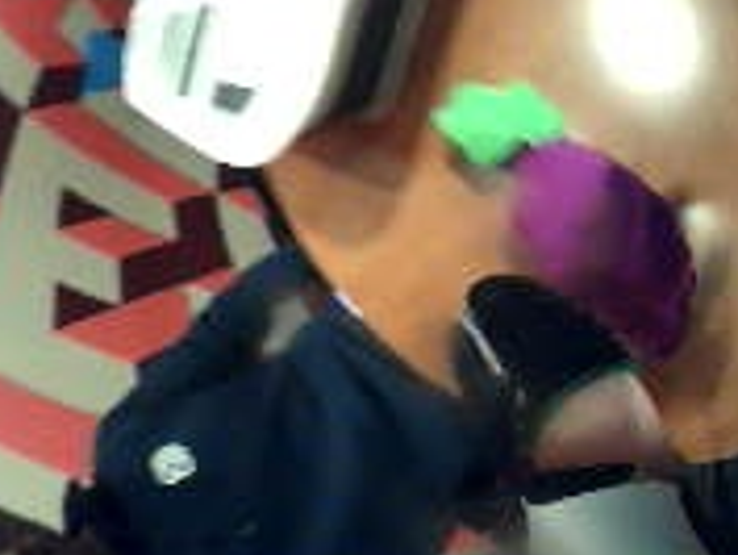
I'd like the distance from the camera to pixel (x=414, y=93). Measure in m. A rough figure will do. Answer in JSON.
Answer: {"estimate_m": 0.20}
In this photo, does pixel (x=448, y=177) lie less than 0.4 m from the point the shot was taken from? Answer in JSON.
Answer: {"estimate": true}
camera distance: pixel (x=143, y=252) less than pixel (x=160, y=202)? Answer in JSON.
Answer: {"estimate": true}
